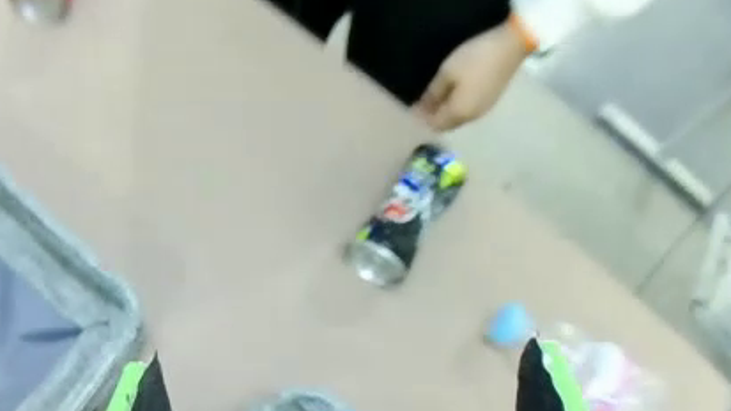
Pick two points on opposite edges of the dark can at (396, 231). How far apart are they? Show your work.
Actual size ≈ 12.0 cm
Edges: (363, 279), (451, 153)
Size in the image = √((451 - 363)² + (279 - 153)²) = 154 px
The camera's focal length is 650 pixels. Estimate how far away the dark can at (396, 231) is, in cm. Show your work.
Depth = focal length × actual size / size in the image = 650 × 12.0 / 154 = 50.6 cm
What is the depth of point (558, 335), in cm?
47.7
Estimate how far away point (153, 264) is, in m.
0.457
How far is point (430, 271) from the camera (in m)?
0.513
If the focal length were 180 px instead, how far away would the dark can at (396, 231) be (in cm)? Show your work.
Depth = focal length × actual size / size in the image = 180 × 12.0 / 154 = 14.0 cm
